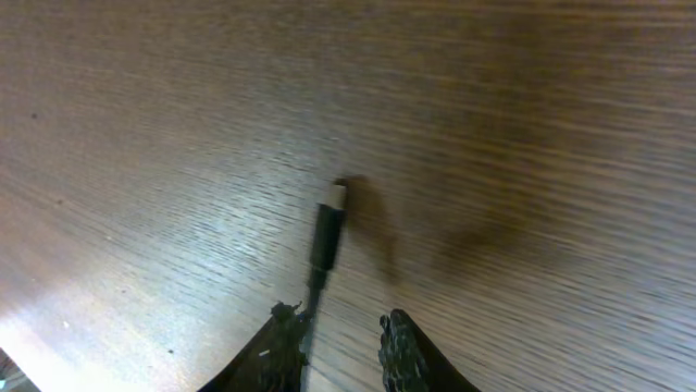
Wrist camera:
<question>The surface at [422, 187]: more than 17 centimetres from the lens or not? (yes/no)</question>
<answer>no</answer>
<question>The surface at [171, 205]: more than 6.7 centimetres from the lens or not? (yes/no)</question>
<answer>yes</answer>
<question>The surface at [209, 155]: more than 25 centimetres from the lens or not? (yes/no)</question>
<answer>no</answer>
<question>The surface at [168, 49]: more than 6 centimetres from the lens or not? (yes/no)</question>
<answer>yes</answer>
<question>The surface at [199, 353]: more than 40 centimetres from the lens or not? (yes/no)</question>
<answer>no</answer>
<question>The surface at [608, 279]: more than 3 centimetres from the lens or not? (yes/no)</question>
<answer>yes</answer>
